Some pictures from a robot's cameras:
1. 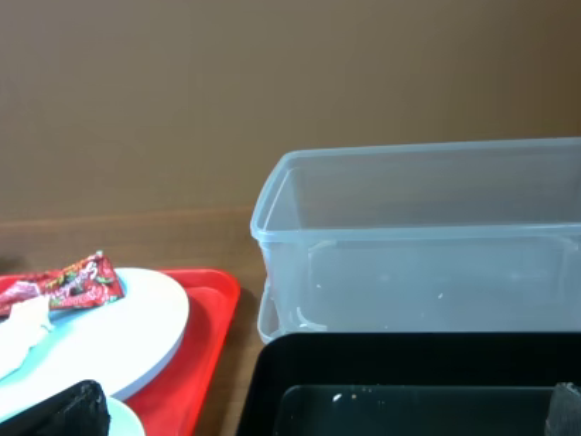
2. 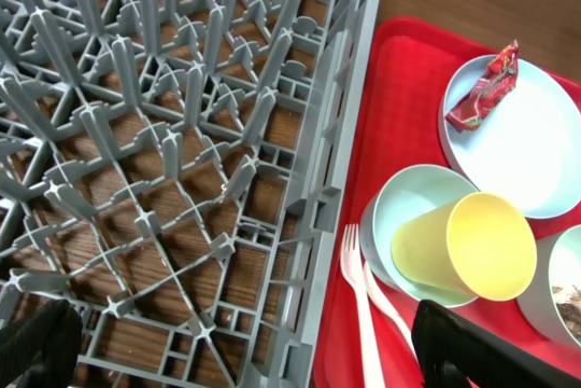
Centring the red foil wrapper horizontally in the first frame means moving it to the right.
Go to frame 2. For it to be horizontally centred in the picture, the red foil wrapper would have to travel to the left.
